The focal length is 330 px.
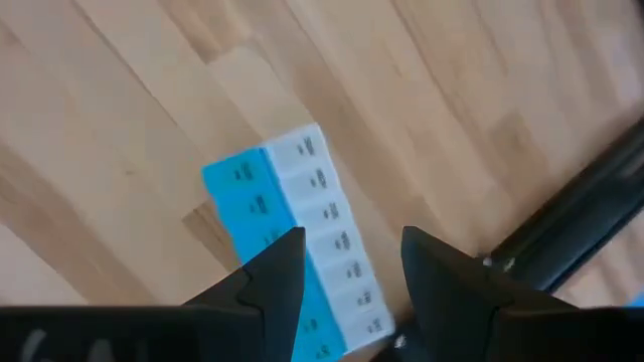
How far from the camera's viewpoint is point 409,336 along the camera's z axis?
12.21 inches

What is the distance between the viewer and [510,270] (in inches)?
12.92

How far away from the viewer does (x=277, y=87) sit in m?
0.263

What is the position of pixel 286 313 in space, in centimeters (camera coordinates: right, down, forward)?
(-0.9, 3.1, 7.6)

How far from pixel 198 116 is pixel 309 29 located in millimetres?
112

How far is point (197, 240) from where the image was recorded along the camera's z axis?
26.4 centimetres

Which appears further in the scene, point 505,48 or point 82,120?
point 505,48

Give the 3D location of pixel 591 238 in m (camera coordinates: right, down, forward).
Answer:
(0.286, 0.060, 0.345)

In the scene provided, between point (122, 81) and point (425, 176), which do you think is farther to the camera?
point (425, 176)

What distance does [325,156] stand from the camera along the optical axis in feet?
0.805

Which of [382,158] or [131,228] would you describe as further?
[382,158]

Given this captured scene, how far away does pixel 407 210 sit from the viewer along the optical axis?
309 millimetres

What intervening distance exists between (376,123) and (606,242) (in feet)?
0.969

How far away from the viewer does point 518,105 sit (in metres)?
0.324

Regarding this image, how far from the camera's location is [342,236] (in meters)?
0.257

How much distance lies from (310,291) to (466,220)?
0.175 m

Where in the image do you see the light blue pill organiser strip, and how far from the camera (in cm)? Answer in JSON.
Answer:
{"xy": [264, 213], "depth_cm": 24.0}

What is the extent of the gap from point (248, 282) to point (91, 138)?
9.15 inches
